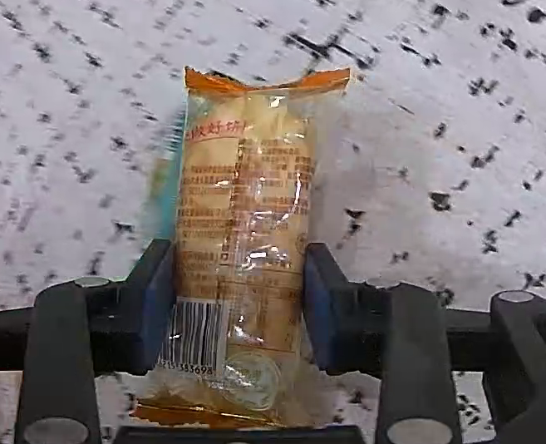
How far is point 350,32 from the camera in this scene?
23.7 cm

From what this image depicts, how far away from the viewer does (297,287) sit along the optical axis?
0.137 meters

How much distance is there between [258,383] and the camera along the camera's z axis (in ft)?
0.451

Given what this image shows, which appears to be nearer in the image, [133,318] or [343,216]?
[133,318]

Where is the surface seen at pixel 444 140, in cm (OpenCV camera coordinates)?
(5.9, -2.6, 20.6)

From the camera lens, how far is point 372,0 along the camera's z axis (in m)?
0.238

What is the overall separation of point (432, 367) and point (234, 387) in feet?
0.227

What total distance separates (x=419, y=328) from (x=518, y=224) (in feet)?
0.378

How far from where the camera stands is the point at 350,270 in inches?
8.10

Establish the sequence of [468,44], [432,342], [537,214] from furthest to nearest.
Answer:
[468,44] → [537,214] → [432,342]

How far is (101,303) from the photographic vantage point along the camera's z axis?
103mm

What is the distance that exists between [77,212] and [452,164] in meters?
0.169

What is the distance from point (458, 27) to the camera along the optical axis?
8.48 inches

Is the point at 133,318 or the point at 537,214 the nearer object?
the point at 133,318

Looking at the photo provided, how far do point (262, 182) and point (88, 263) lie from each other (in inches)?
5.78

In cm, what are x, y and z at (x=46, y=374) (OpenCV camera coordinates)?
(-2.7, 2.0, 7.1)

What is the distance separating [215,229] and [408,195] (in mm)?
87

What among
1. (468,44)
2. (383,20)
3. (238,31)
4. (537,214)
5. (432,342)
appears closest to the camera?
(432,342)

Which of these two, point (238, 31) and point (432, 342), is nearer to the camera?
point (432, 342)

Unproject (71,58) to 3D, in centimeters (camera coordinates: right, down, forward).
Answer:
(-11.3, -9.0, 32.6)

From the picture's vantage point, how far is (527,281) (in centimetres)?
17.9

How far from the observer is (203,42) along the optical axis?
27.6 cm

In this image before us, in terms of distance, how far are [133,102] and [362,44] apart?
11.4 cm
